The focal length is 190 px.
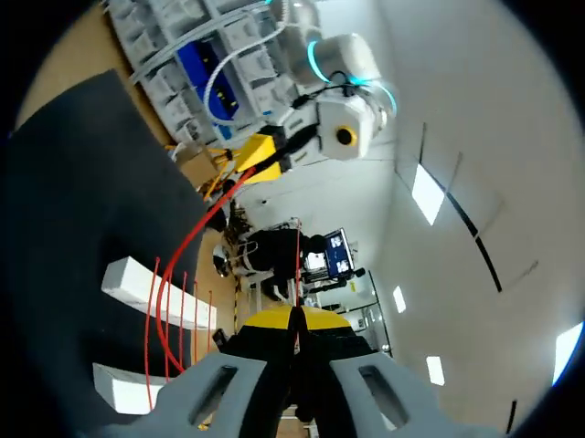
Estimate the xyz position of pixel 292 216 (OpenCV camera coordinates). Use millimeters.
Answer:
(-84, -118, 3375)

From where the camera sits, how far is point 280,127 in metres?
0.188

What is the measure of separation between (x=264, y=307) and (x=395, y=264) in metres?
2.999

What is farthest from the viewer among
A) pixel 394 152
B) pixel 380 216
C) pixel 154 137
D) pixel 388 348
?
pixel 388 348

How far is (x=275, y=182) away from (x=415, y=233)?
7.697 feet

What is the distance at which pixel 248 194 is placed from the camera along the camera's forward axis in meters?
2.826

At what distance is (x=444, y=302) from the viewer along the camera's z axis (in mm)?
1951

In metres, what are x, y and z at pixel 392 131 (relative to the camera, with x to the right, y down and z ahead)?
(1.351, -1.307, 2.282)

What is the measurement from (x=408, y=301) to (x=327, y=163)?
3.300 m

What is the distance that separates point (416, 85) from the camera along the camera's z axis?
1.363m

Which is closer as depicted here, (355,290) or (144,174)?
(144,174)

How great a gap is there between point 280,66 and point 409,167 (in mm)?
2146

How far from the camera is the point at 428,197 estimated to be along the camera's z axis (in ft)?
6.716

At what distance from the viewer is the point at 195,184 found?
1.391m

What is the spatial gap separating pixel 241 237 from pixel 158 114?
1.924 meters

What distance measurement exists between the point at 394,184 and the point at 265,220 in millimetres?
2371

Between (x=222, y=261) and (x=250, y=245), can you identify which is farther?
(x=222, y=261)

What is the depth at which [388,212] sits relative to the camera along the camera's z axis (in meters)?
3.699

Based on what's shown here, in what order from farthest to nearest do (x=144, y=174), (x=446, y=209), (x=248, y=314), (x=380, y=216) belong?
(x=380, y=216)
(x=248, y=314)
(x=446, y=209)
(x=144, y=174)

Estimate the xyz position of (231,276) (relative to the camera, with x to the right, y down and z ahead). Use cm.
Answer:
(-79.9, 63.8, 217.9)

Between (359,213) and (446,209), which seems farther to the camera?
(359,213)

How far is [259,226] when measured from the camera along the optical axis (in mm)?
3437

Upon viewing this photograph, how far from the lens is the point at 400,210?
3.104m
